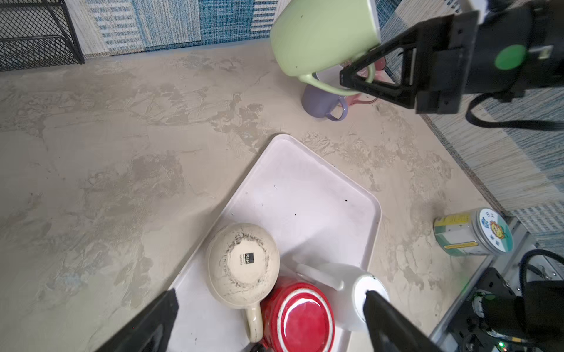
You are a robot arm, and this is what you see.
Using a camera frame where z increases straight out from the lens, is the z value of the purple mug located at x=320, y=101 larger than that of the beige mug located at x=241, y=254?
A: yes
B: no
A
Would the red mug located at x=298, y=320 take up more of the picture if it were relocated to the purple mug located at x=320, y=101's position?
A: yes
B: no
B
If this picture were rotated 90 degrees clockwise, which of the red mug located at x=298, y=320 or the beige mug located at x=241, y=254 would be further left?
A: the beige mug
B: the red mug
B
